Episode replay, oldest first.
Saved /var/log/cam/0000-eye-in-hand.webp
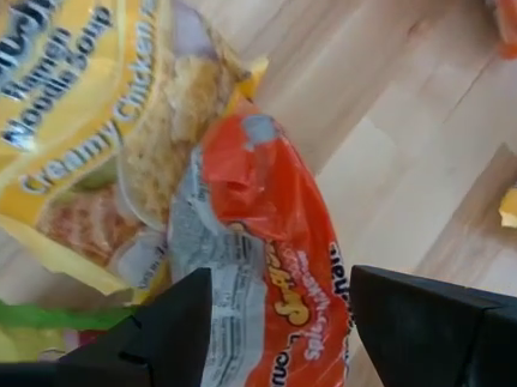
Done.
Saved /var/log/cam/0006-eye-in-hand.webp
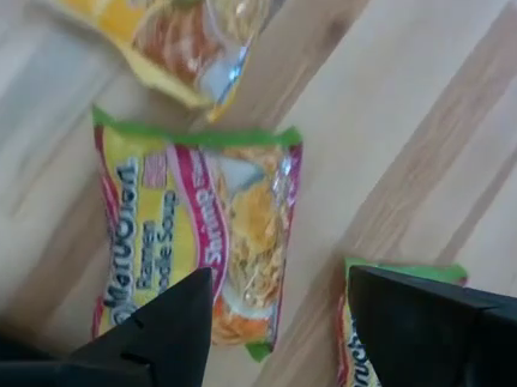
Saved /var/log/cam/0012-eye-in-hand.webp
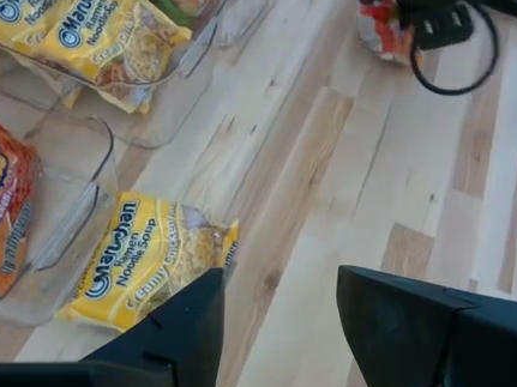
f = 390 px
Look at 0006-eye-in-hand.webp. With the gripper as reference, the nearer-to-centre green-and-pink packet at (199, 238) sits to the left.
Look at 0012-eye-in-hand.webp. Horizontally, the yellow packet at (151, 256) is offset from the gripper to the left.
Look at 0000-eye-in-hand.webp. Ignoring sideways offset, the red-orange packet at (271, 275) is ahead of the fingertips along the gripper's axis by 0.8 in.
